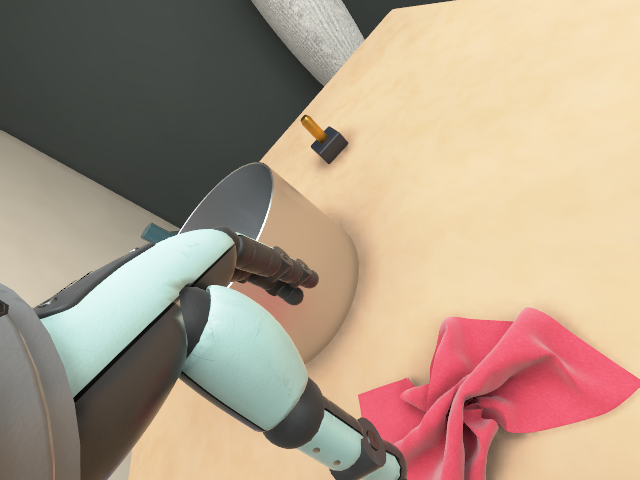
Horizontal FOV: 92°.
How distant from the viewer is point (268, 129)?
1.85 metres

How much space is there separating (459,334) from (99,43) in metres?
1.87

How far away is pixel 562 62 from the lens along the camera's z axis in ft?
1.27

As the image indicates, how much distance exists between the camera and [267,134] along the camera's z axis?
186.7 centimetres

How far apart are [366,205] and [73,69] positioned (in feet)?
5.54

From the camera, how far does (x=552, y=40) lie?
1.359ft

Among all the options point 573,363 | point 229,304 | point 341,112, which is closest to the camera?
point 229,304

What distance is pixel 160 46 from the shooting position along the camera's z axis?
1.48 m

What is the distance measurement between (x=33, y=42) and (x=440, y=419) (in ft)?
6.52

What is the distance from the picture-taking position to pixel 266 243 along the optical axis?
0.33m

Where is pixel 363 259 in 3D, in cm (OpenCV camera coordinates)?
(6.3, 2.8, 44.5)

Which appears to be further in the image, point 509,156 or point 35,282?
point 35,282

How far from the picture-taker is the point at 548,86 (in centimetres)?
38.3

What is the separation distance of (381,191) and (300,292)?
344mm

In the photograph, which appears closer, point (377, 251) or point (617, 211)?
point (617, 211)

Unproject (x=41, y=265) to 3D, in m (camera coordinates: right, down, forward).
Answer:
(-0.964, 0.088, 1.068)

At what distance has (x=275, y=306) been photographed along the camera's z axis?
345mm

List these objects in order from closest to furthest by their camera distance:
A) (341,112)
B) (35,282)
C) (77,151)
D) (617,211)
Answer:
(617,211)
(341,112)
(35,282)
(77,151)

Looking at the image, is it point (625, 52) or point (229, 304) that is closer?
point (229, 304)

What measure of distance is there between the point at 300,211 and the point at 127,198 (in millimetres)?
1792

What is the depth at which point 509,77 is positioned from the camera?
0.43 metres

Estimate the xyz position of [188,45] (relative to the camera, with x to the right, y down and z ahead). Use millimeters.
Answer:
(-647, -957, 1517)
